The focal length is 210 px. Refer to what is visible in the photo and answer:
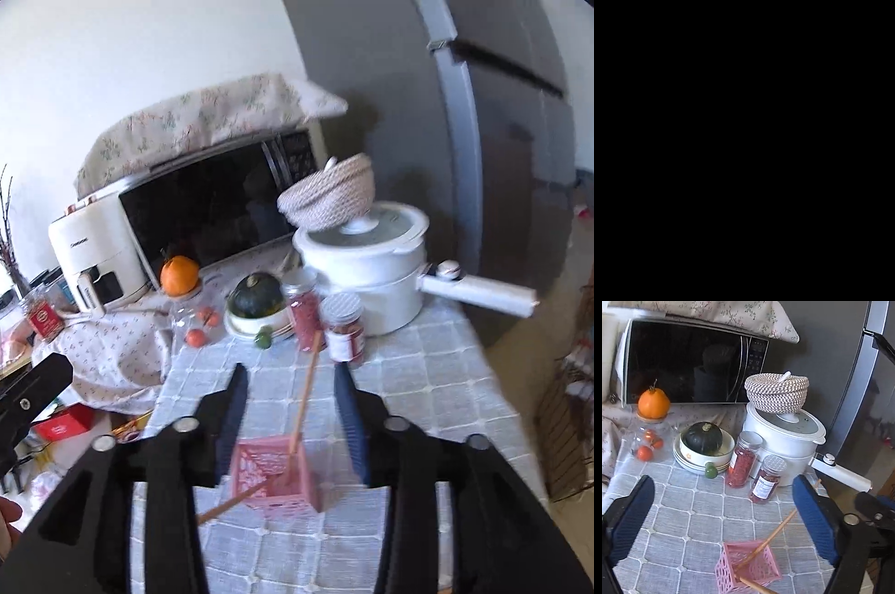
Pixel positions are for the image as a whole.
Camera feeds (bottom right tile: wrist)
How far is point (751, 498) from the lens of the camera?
0.519 metres

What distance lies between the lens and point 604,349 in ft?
1.421

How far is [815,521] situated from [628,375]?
0.552 m

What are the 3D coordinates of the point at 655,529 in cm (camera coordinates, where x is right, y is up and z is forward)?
(-18.4, -17.2, 36.5)

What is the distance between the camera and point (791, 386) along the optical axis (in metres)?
0.474

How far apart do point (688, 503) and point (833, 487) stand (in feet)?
2.395

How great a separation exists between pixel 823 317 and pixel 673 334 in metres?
0.549

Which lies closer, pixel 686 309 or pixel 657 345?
pixel 686 309

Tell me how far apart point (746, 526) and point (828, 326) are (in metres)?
0.710

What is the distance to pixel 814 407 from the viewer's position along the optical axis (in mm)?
744

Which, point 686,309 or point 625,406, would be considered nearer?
point 686,309

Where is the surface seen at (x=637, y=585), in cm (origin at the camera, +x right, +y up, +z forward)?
(-17.7, -24.6, 25.5)

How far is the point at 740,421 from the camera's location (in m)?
0.800

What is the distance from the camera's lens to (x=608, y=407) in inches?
19.98

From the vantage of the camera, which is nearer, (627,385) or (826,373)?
(627,385)

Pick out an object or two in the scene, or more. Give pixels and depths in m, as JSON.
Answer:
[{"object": "checked counter", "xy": [691, 507], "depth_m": 0.447}, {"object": "pink basket", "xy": [747, 569], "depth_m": 0.289}]

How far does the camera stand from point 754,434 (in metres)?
0.507

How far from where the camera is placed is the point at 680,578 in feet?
0.980
